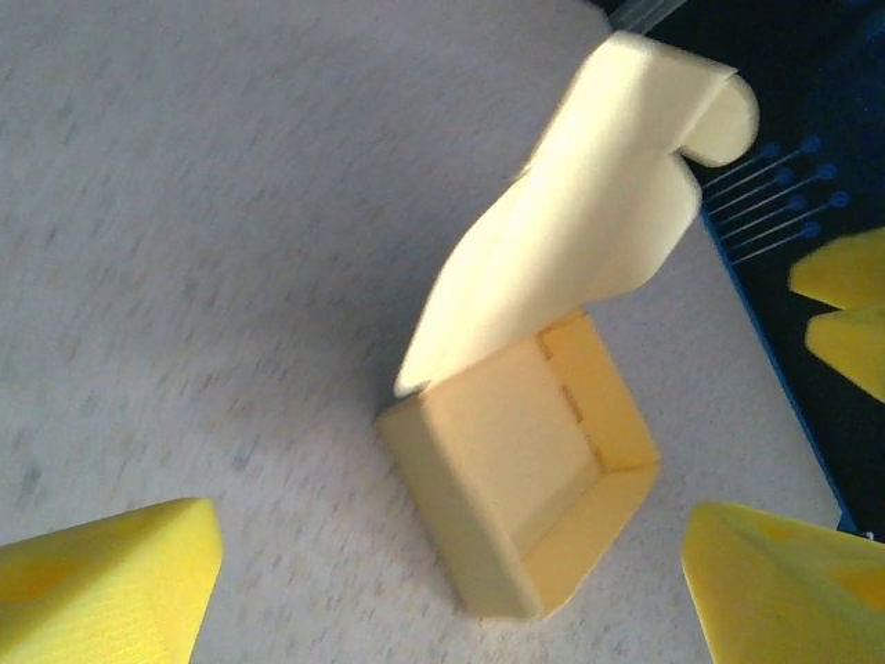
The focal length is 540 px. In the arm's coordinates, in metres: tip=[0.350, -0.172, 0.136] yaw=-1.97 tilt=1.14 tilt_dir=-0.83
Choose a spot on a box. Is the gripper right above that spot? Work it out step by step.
Box: at (519, 483)
Spot straight below the gripper: (190, 571)
Gap right in the image: about 0.163 m
Gap up in the image: about 0.054 m
Image right, in the arm's axes = (cos(yaw), sin(yaw)) = (cos(-1.97), sin(-1.97)) = (-0.389, -0.921)
Image up, in the arm's axes = (-sin(yaw), cos(yaw)) = (0.921, -0.389)
Move = gap right * image right + gap up * image up = 0.163 * (-0.389, -0.921) + 0.054 * (0.921, -0.389) = (-0.014, -0.171) m
Target = tip + move = (0.350, -0.172) + (-0.014, -0.171) = (0.336, -0.343) m
Length of the move = sqrt((-0.014)^2 + (-0.171)^2) = 0.172 m
Lined up (within 0.02 m)? 0.172 >= 0.02, so no
